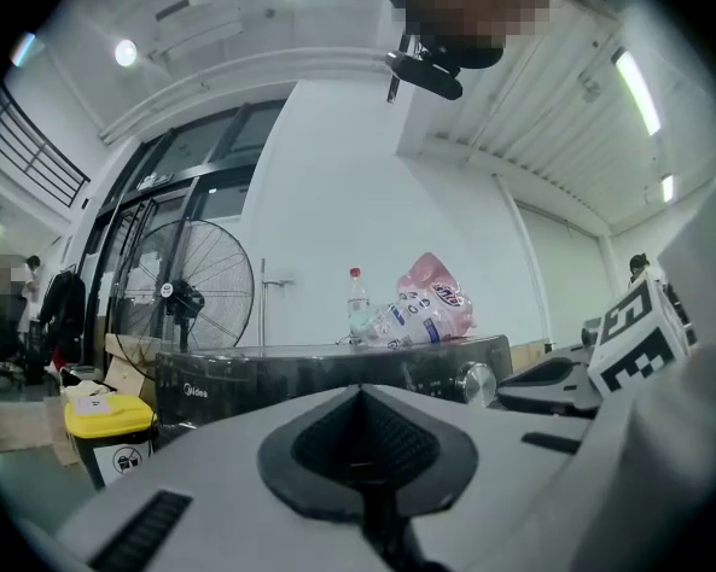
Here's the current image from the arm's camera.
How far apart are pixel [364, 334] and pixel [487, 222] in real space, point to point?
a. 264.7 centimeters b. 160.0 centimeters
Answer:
b
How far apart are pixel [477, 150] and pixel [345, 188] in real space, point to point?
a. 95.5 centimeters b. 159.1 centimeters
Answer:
b
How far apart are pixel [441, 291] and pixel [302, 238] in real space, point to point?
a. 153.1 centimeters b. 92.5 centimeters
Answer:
b
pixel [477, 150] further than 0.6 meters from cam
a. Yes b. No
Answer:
a
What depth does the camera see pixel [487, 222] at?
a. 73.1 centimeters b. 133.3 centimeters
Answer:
b
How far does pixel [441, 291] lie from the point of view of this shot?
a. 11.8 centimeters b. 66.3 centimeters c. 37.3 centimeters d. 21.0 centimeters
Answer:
c
